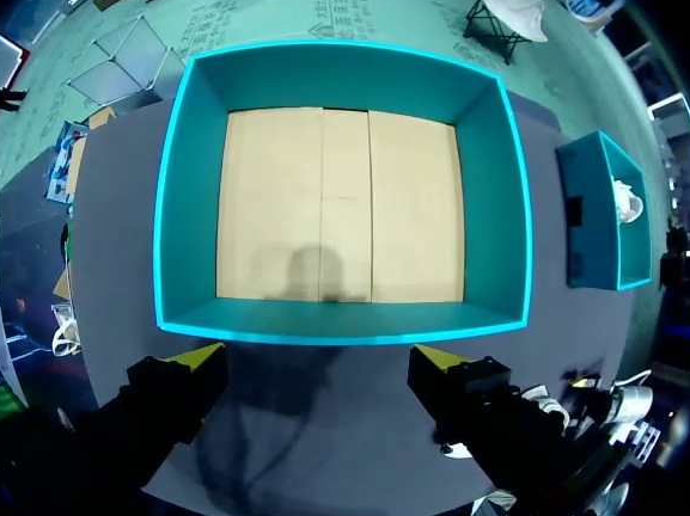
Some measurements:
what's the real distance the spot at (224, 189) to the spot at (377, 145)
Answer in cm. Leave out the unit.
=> 22.3
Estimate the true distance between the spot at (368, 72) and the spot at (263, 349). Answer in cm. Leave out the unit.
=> 38.9
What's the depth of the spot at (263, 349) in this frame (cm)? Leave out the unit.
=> 32.8
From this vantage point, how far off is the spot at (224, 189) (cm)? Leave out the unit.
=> 31.3
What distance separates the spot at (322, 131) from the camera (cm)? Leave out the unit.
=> 32.3
